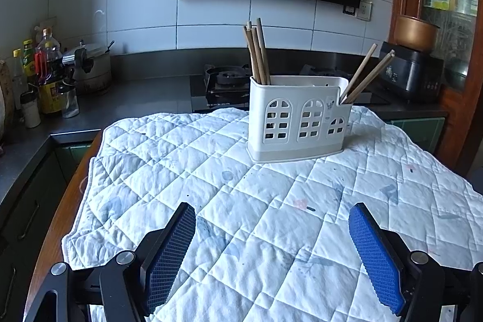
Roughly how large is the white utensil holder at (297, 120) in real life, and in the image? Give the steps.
Actual size ≈ 15.7 cm
Edge pixels: (299, 75), (299, 159)
Size in the image = 159 − 75 = 84 px
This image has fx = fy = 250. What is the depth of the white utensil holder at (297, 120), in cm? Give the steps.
Depth = focal length × actual size / size in the image = 250 × 15.7 / 84 = 46.7 cm
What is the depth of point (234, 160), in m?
0.451
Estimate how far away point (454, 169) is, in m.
1.034
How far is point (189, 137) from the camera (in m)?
0.515
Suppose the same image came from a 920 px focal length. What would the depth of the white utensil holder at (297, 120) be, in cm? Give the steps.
Depth = focal length × actual size / size in the image = 920 × 15.7 / 84 = 172.0 cm
